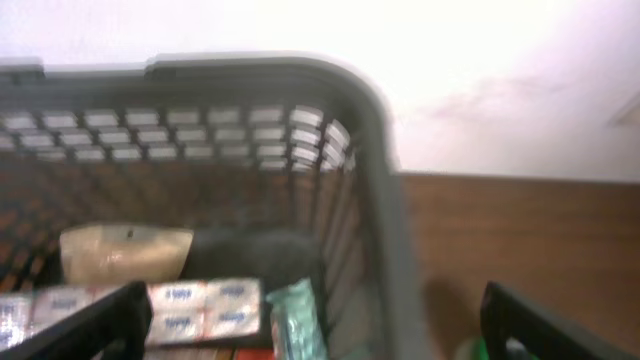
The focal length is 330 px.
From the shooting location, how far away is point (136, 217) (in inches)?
16.10

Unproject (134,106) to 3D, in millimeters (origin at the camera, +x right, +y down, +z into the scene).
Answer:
(-154, -61, 272)

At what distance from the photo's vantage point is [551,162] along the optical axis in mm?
496

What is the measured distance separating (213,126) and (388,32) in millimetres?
205

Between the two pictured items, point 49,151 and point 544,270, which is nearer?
point 49,151

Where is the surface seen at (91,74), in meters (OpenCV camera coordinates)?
(-0.184, -0.085, 0.262)

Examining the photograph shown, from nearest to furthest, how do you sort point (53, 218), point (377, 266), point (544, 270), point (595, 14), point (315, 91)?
point (377, 266)
point (315, 91)
point (595, 14)
point (53, 218)
point (544, 270)

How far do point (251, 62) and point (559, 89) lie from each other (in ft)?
1.184

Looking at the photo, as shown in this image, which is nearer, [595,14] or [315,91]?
[315,91]

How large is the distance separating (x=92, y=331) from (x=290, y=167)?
273 mm

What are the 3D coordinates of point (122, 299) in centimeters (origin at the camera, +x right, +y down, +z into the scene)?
(-4.9, 3.0, 8.1)

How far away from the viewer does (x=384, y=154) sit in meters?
0.208

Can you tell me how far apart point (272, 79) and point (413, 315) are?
0.643 feet

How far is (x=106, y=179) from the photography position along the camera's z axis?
351 mm

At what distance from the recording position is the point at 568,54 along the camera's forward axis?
0.344 metres

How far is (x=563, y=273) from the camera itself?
17.48 inches

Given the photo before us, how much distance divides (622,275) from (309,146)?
1.573ft

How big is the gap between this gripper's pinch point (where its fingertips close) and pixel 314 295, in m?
0.324

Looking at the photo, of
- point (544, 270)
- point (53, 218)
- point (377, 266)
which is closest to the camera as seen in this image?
point (377, 266)

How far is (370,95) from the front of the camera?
24.0cm

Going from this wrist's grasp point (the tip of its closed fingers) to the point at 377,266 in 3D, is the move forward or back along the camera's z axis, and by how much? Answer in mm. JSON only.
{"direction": "forward", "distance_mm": 81}

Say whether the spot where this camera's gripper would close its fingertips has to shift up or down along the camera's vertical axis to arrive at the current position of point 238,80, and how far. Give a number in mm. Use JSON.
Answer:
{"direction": "up", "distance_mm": 113}

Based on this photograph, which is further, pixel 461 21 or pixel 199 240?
pixel 199 240

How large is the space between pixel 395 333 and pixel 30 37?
0.484m

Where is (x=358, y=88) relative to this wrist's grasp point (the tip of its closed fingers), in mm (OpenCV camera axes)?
(31, -103, 150)

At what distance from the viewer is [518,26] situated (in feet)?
1.062

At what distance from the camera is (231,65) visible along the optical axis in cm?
26.0
